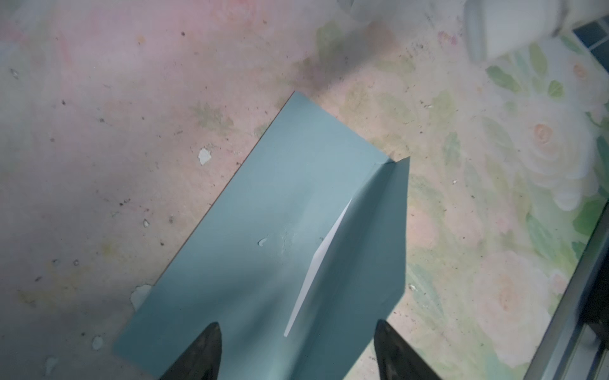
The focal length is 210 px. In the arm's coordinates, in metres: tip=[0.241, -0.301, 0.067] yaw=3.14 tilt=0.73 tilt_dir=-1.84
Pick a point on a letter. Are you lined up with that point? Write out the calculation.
Letter: at (316, 263)
Spot straight below the gripper: (274, 305)
Error right in the image ≈ 0.033 m
Error up in the image ≈ 0.027 m
Image right, in the arm's axes = (cos(yaw), sin(yaw)) = (cos(3.14), sin(3.14)) = (-1.000, 0.002)
Image up, in the arm's axes = (-sin(yaw), cos(yaw)) = (-0.002, -1.000)
Move = error right * image right + error up * image up = 0.033 * (-1.000, 0.002) + 0.027 * (-0.002, -1.000) = (-0.033, -0.027) m
Target = tip + move = (0.241, -0.301) + (-0.033, -0.027) = (0.208, -0.328) m
Length of the move = sqrt((-0.033)^2 + (-0.027)^2) = 0.043 m
Lined up (within 0.02 m)? 0.043 >= 0.02, so no
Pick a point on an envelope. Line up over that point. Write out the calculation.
Envelope: at (280, 213)
Spot straight below the gripper: (274, 305)
Error right in the image ≈ 0.004 m
Error up in the image ≈ 0.062 m
Image right, in the arm's axes = (cos(yaw), sin(yaw)) = (cos(3.14), sin(3.14)) = (-1.000, 0.002)
Image up, in the arm's axes = (-sin(yaw), cos(yaw)) = (-0.002, -1.000)
Move = error right * image right + error up * image up = 0.004 * (-1.000, 0.002) + 0.062 * (-0.002, -1.000) = (-0.004, -0.062) m
Target = tip + move = (0.241, -0.301) + (-0.004, -0.062) = (0.237, -0.363) m
Length of the move = sqrt((-0.004)^2 + (-0.062)^2) = 0.062 m
Lined up to begin with (within 0.02 m)? 0.062 >= 0.02, so no
